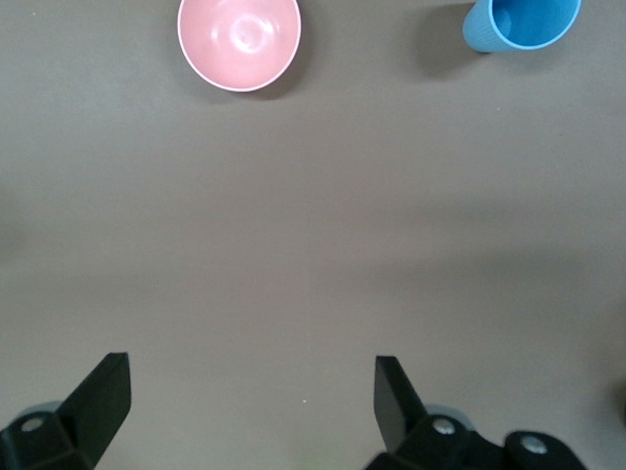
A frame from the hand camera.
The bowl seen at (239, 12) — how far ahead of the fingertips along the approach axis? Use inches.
The bowl seen at (239, 12): 14.0in.

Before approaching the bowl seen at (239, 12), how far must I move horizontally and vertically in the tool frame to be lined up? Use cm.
Shift 3.8cm left and 25.5cm up.

